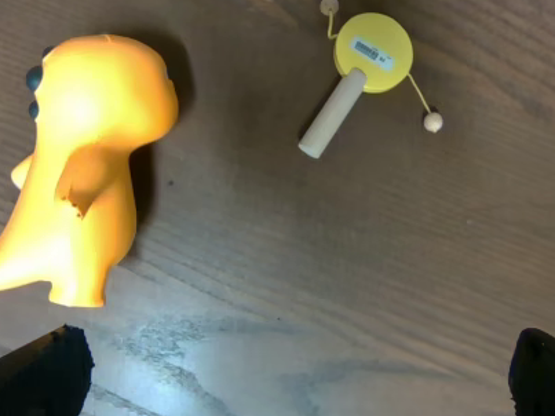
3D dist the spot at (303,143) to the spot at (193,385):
16.1 centimeters.
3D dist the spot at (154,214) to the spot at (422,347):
18.9 centimeters.
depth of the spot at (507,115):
28.9 centimeters.
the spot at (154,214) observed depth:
27.6 centimeters.
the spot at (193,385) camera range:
27.8 centimeters.
